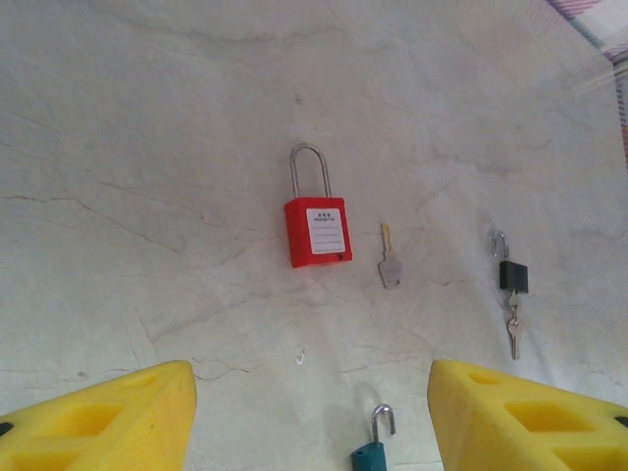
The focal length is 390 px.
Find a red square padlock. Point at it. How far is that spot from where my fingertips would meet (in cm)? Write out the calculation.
Where the fingertips would meet: pixel (311, 382), depth ≈ 9.3 cm
Red square padlock: pixel (317, 233), depth ≈ 25.4 cm
Ahead = object depth − fingertip depth = 25.4 − 9.3 = 16.1 cm
Right of the fingertips ≈ 0.5 cm
Down from the fingertips ≈ -3.8 cm
Total distance = √(ahead² + right² + down²) = √(16.1² + 0.5² + (-3.8)²) = 16.5 cm
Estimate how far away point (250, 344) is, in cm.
23.7
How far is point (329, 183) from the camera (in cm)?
28.3
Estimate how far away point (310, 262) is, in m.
0.248
